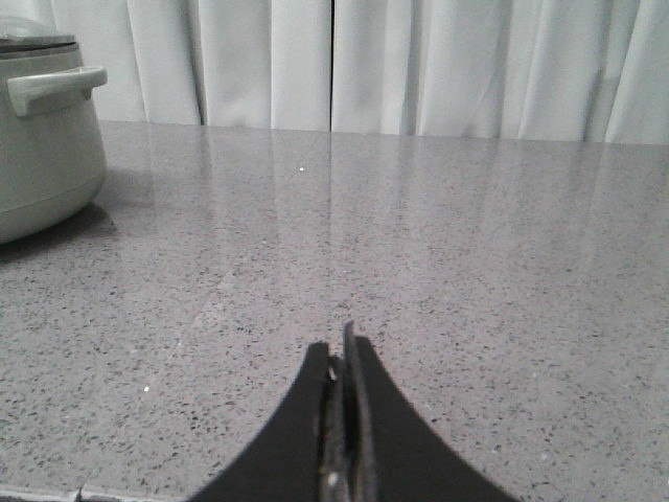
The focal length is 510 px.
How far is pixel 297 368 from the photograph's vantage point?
262mm

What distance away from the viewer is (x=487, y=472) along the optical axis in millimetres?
206

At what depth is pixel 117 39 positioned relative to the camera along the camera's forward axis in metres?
0.742

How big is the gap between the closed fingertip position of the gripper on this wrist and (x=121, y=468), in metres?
0.136

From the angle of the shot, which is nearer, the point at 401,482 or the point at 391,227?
the point at 401,482

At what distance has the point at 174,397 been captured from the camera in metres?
0.242

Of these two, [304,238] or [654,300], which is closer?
[654,300]

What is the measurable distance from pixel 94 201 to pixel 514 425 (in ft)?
1.338

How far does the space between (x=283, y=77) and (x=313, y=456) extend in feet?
2.356

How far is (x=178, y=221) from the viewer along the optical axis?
43.8 cm

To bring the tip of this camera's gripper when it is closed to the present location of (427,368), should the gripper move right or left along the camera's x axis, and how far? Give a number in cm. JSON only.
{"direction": "right", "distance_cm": 4.6}

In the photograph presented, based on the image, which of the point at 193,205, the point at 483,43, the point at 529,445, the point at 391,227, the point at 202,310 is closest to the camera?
the point at 529,445

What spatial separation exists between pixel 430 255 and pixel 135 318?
0.208m

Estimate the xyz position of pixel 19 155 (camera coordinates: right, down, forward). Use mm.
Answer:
(-209, -56, 348)

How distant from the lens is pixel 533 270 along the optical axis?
0.366 metres

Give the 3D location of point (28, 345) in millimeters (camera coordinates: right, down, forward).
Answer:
(-161, 57, 277)

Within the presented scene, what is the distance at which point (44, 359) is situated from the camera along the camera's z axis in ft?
0.876

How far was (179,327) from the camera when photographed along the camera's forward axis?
0.963ft

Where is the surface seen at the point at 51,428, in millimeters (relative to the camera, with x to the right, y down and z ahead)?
(-120, 82, 224)

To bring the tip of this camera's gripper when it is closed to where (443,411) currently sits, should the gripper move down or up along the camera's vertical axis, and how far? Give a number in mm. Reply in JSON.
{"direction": "down", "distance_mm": 47}

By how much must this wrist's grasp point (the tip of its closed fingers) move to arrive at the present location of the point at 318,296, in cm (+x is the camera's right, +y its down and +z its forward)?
(-1.1, 0.5, 21.1)

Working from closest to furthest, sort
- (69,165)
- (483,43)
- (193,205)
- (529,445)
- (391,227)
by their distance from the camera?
1. (529,445)
2. (69,165)
3. (391,227)
4. (193,205)
5. (483,43)

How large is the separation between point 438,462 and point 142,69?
2.603 feet

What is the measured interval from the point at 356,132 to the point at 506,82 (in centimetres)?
21.5

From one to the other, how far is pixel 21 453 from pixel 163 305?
0.383 feet

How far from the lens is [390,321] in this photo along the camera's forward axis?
0.993 feet

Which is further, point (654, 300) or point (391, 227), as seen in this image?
point (391, 227)
